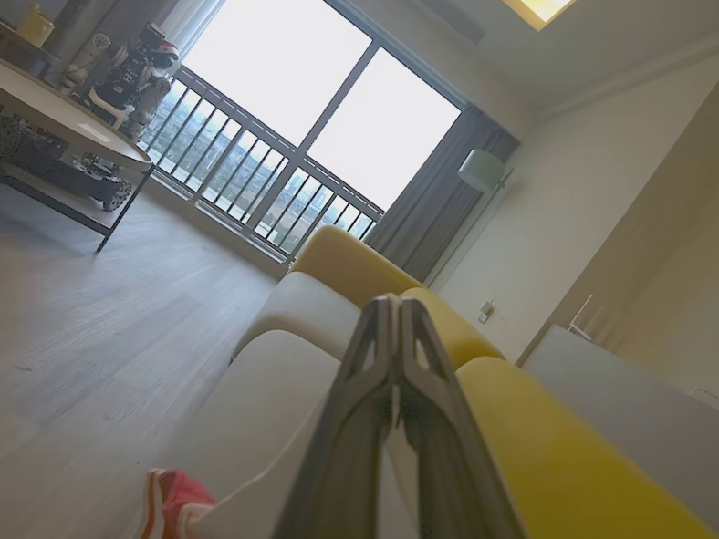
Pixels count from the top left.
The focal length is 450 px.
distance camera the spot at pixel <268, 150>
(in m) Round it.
About 3.76 m.
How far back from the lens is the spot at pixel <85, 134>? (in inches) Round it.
About 64 in.
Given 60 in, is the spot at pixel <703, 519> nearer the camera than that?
Yes.
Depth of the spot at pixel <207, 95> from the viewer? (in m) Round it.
About 3.67 m.
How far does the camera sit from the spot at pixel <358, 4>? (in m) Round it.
About 3.34 m.
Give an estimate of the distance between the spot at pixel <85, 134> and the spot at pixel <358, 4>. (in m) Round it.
About 2.48 m.
